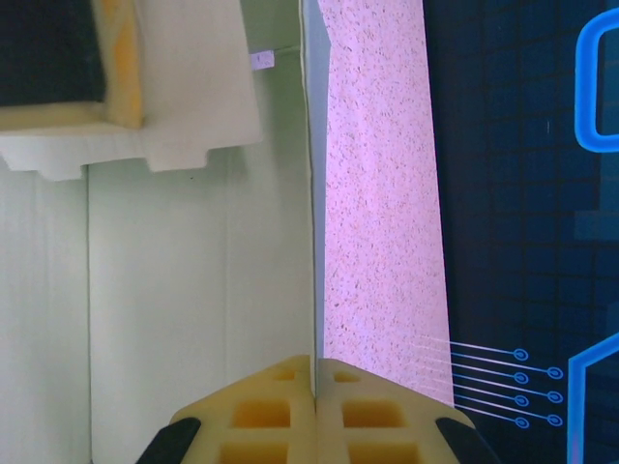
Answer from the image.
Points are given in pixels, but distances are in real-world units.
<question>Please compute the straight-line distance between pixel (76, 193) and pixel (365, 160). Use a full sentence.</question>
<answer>A string stretched from pixel (76, 193) to pixel (365, 160) would measure 23.0 cm.</answer>
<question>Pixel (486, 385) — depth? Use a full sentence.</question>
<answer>In camera coordinates, pixel (486, 385) has a depth of 54.4 cm.</answer>
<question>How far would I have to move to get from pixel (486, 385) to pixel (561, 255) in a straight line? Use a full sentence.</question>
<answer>Between pixel (486, 385) and pixel (561, 255), the distance is 22.3 cm.</answer>
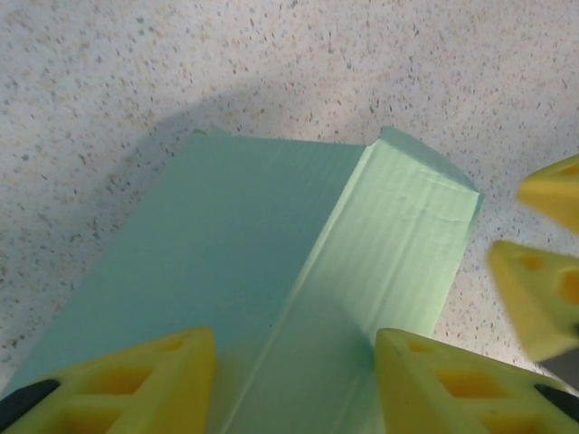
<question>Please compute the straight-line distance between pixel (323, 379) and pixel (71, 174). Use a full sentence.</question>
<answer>A string stretched from pixel (323, 379) to pixel (71, 174) would measure 17.9 cm.</answer>
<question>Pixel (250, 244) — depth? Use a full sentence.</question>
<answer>In camera coordinates, pixel (250, 244) has a depth of 11.5 cm.</answer>
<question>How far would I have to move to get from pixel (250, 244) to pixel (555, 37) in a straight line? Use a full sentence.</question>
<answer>Between pixel (250, 244) and pixel (555, 37), the distance is 37.8 cm.</answer>
